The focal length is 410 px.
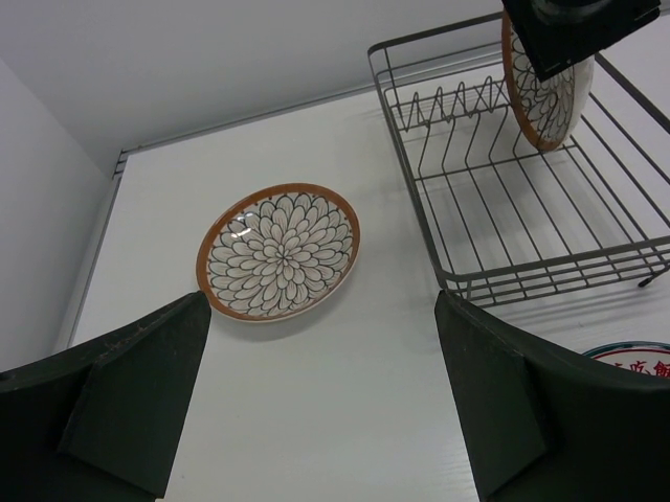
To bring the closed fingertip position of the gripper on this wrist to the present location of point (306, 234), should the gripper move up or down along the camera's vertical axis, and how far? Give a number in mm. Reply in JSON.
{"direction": "up", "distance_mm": 40}

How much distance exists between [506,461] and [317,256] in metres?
0.420

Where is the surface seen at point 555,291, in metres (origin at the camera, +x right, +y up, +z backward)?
(0.223, -0.041, -0.419)

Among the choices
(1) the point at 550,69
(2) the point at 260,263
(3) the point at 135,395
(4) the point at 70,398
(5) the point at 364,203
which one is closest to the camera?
(4) the point at 70,398

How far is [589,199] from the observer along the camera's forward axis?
1.578 ft

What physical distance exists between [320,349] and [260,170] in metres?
0.324

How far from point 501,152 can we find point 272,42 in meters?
0.423

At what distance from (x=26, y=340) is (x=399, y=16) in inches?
30.27

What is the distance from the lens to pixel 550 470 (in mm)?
72

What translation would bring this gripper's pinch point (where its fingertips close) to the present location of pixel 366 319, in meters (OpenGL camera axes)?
(0.037, -0.056, -0.300)

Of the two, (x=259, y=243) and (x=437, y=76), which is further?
(x=437, y=76)

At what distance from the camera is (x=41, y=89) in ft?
2.297

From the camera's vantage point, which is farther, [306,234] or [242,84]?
[242,84]

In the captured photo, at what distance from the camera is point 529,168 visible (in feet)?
1.737

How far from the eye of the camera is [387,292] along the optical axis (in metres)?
0.464

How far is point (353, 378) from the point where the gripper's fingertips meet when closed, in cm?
28.7

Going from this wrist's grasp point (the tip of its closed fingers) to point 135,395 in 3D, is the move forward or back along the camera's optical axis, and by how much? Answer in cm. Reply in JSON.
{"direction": "back", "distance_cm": 5.4}

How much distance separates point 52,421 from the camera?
0.223 ft

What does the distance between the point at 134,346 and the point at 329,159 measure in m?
0.553

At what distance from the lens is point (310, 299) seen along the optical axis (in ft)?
1.509

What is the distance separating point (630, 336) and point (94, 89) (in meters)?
0.858

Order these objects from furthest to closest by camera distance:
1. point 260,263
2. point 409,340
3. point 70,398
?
point 260,263, point 409,340, point 70,398

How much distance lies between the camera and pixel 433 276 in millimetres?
464

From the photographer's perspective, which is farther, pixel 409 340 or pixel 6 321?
pixel 6 321

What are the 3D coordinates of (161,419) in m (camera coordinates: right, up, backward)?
(-0.047, -0.045, -0.108)

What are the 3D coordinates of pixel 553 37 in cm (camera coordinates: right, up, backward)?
(16.5, 16.6, -31.3)

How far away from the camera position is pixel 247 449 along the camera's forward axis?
0.393m
